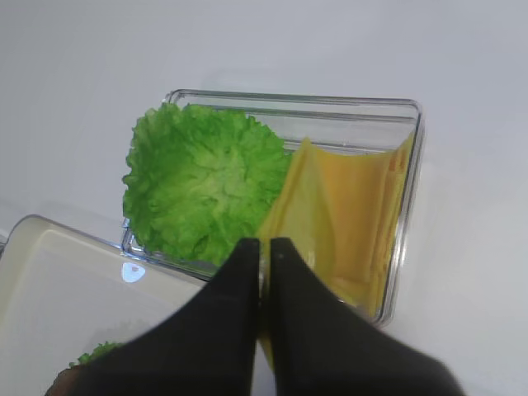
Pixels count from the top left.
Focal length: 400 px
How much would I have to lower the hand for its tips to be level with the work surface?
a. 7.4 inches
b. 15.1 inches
a. 7.4 inches
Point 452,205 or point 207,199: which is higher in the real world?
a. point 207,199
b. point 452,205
a. point 207,199
